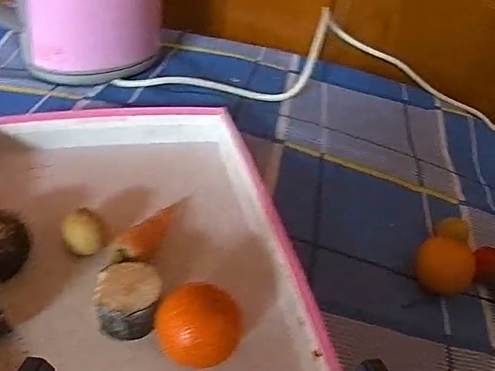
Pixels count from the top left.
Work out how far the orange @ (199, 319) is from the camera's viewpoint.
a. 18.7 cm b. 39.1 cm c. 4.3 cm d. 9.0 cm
a
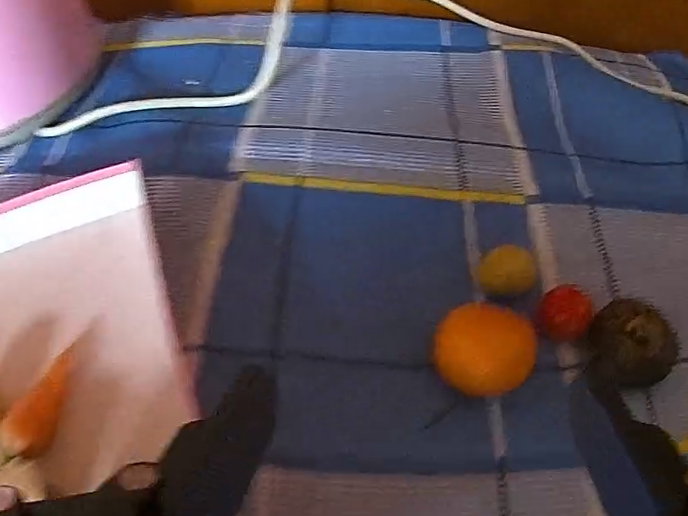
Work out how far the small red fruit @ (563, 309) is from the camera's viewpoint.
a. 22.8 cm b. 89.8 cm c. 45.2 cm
a
